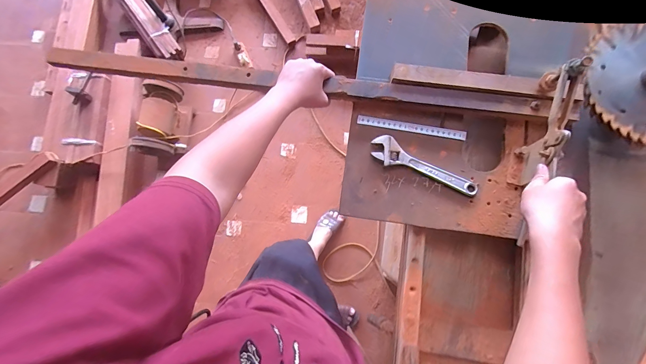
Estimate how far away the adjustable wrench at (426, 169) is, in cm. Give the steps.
Edges: (372, 140), (473, 196)
Physical size across the view ≈ 20.6 cm
Size in pixels = √((473 - 372)² + (196 - 140)²) = 115 px
Focal length ≈ 290 px
Distance from the camera = focal length × physical size / size in pixels = 290 × 20.6 / 115 = 51.9 cm
